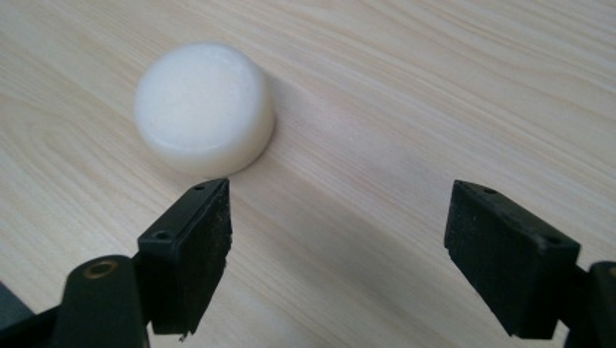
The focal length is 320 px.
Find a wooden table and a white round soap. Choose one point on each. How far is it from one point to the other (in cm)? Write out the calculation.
Wooden table: pixel (436, 87), depth ≈ 17.9 cm
White round soap: pixel (204, 108), depth ≈ 14.4 cm
Offset in the image plane ≈ 12.2 cm
Depth offset = 17.9 − 14.4 = 3.5 cm
Total distance = √(offset in the image plane² + depth offset²) = √(12.2² + 3.5²) = 12.7 cm
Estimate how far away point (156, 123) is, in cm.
14.3
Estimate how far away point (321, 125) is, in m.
0.177
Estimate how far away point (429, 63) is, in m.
0.184
